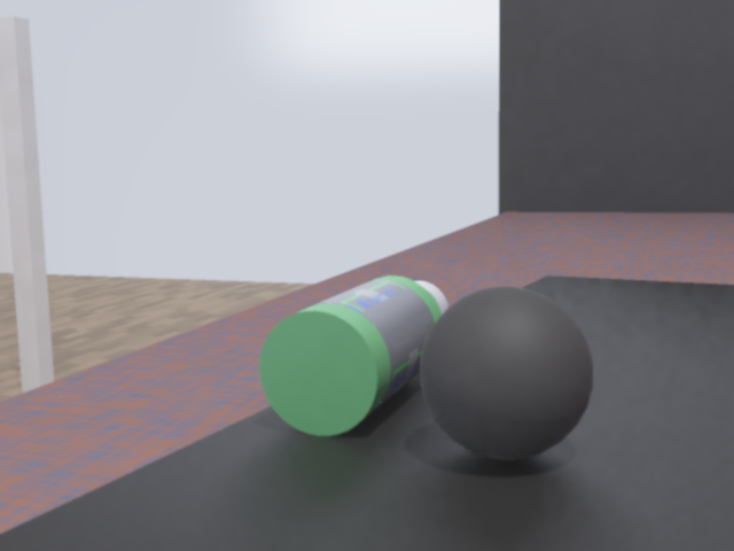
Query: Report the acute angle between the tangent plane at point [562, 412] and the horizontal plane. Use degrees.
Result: about 76°
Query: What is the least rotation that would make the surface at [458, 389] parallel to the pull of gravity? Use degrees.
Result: about 0°
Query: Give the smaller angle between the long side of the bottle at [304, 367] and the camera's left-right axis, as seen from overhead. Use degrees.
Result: about 70°
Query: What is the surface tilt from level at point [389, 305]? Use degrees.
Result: about 37°
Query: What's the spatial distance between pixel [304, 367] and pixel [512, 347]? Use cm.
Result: about 8 centimeters
